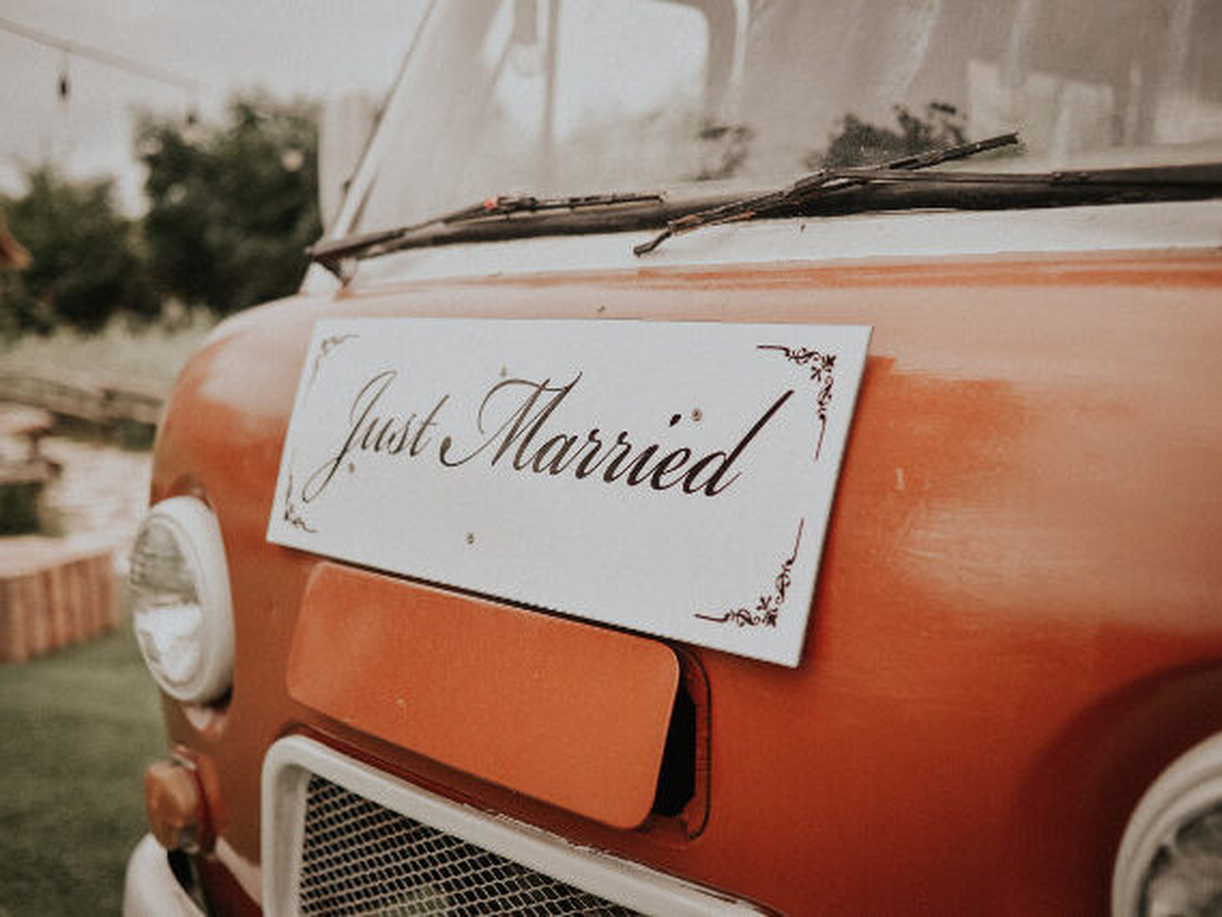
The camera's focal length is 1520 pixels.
camera depth of the wiper blade @ (817, 190) (metres) ... 1.33
camera depth of the orange painted metal panel (metres) ... 1.29
camera depth of the white sign board (metres) ... 1.29
camera depth of the spot at pixel (757, 381) (metres) ... 1.23
camera depth of the spot at pixel (587, 140) (metres) ... 1.67
camera depth of the spot at pixel (512, 11) (metres) ... 1.82
distance camera to the spot at pixel (512, 402) (metres) ... 1.36
